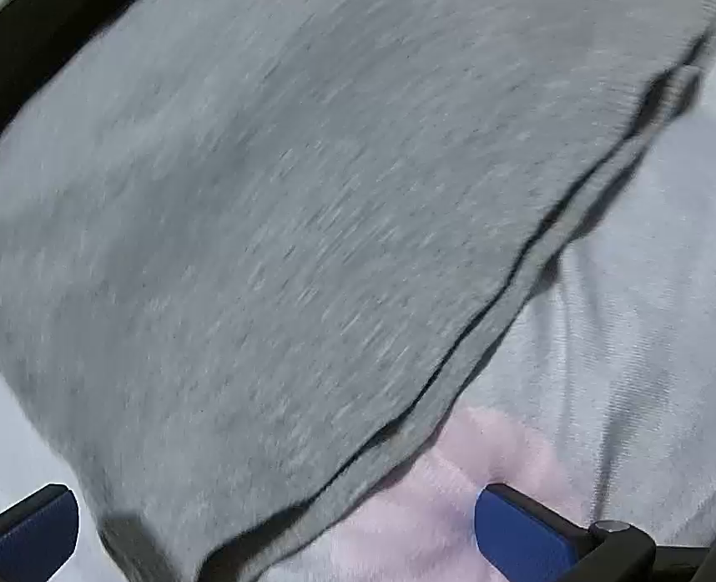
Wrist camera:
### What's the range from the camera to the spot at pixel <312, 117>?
18.8 centimetres

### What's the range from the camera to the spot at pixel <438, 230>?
15.8 centimetres

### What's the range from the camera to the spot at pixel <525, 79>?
16.8 centimetres

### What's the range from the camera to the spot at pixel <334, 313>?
16.0 centimetres

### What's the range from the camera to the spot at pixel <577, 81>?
16.3 centimetres

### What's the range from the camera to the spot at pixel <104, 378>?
16.9 centimetres

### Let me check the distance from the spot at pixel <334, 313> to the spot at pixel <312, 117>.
6.6 centimetres

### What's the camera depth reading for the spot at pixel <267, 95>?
19.5 centimetres

